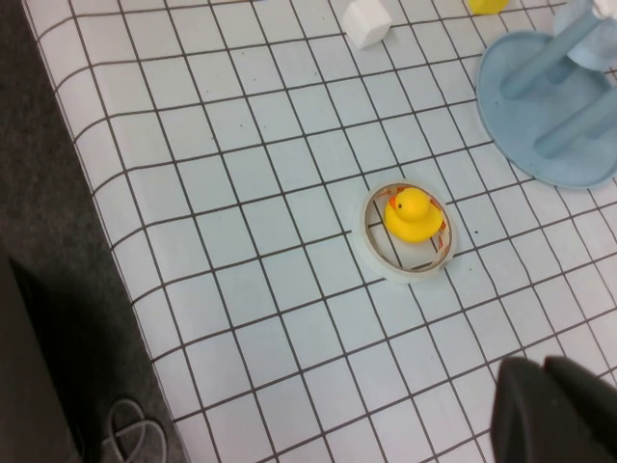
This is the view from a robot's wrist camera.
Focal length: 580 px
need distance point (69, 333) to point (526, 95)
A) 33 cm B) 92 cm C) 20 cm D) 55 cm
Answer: B) 92 cm
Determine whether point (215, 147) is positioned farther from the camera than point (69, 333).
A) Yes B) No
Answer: B) No
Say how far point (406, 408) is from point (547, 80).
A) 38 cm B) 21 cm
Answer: A) 38 cm
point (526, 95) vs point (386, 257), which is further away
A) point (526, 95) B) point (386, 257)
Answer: A) point (526, 95)
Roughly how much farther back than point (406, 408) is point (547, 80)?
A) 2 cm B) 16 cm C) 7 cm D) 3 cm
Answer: B) 16 cm
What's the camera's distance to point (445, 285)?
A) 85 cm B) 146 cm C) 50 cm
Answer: C) 50 cm
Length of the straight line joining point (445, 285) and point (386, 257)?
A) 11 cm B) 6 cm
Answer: B) 6 cm
